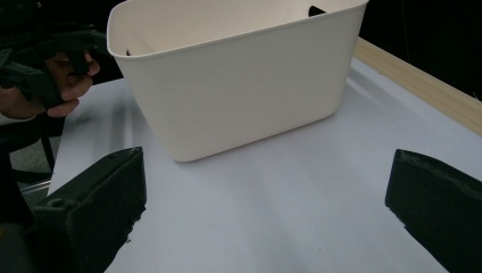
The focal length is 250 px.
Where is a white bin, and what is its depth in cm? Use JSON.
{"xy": [234, 65], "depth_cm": 22.6}
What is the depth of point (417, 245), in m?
0.211
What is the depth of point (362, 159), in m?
0.282
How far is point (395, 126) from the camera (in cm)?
31.2
